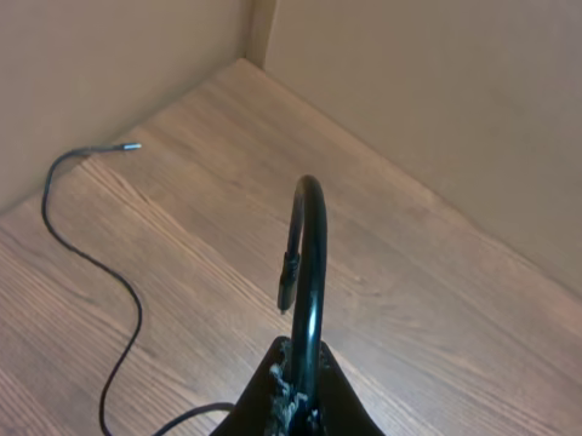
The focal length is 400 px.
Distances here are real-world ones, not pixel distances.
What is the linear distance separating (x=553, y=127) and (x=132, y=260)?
2.126 ft

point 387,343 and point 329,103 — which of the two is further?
point 329,103

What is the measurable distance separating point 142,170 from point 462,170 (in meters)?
0.559

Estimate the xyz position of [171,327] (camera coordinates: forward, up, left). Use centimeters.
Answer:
(55.1, -15.2, 16.5)

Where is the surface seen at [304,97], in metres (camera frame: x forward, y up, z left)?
(0.822, 0.252, -0.030)

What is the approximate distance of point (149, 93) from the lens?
0.708 meters

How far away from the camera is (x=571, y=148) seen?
0.562 metres

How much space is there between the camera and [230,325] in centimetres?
56.8

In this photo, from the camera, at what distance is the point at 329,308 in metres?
0.609

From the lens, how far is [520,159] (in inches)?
24.44

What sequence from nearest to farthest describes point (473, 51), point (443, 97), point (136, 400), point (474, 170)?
point (136, 400) → point (473, 51) → point (443, 97) → point (474, 170)

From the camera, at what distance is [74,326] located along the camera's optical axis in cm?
52.8

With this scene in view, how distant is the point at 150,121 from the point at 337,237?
1.294 feet

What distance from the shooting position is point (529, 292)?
2.289ft

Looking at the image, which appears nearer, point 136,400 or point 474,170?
point 136,400

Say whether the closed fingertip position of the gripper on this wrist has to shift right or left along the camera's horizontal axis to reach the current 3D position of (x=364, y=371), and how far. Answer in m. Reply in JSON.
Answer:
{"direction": "right", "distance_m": 0.105}

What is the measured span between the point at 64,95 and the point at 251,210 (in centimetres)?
31.5

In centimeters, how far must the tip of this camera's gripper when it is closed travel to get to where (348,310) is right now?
53.7

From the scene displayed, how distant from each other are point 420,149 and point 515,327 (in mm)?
354

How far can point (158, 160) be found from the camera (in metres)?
0.680

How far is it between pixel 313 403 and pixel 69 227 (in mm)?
623

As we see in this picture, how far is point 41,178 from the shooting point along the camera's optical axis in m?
0.616

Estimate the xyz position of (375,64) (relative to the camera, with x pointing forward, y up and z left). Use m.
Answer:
(0.675, 0.265, -0.146)

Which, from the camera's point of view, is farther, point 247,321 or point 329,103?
point 329,103

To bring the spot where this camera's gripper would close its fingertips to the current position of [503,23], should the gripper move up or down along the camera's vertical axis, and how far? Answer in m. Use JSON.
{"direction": "up", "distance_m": 0.296}

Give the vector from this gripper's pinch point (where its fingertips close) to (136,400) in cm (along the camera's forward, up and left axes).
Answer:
(40.5, -19.6, 19.7)

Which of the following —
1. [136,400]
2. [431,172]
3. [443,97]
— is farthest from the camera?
[431,172]
